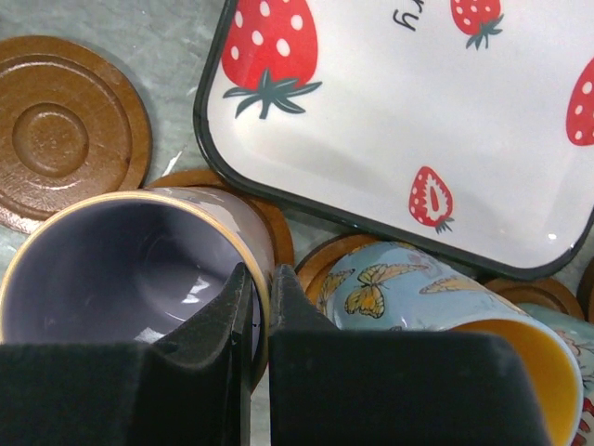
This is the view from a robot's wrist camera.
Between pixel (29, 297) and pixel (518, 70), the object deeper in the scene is pixel (518, 70).
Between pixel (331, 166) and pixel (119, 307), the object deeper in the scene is pixel (331, 166).
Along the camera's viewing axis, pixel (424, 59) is twenty-five centimetres out.
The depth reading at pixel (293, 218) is twenty-six centimetres.
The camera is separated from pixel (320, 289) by twenty-five centimetres.
